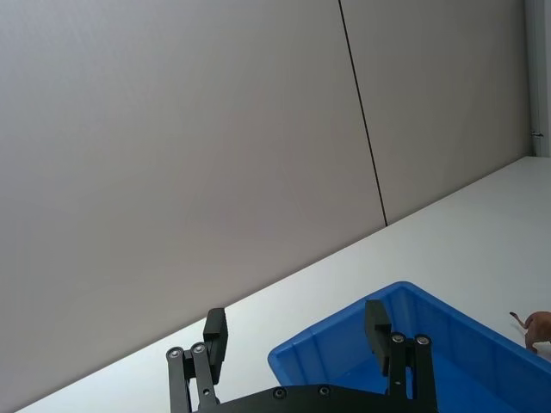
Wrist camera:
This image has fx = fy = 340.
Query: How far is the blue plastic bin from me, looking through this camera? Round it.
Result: 31 cm
